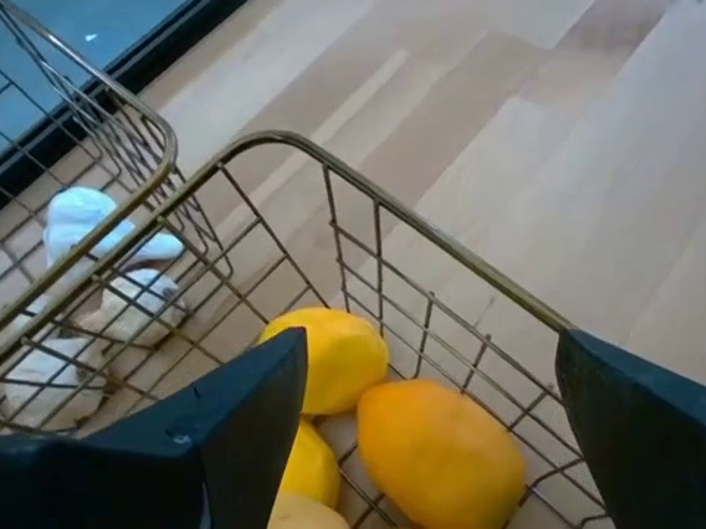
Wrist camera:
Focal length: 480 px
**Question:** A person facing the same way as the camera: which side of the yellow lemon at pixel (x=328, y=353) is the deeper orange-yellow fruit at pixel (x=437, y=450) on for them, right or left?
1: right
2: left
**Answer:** 1

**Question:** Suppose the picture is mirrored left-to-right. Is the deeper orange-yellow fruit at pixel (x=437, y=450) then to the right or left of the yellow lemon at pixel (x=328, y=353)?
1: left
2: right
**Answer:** 1

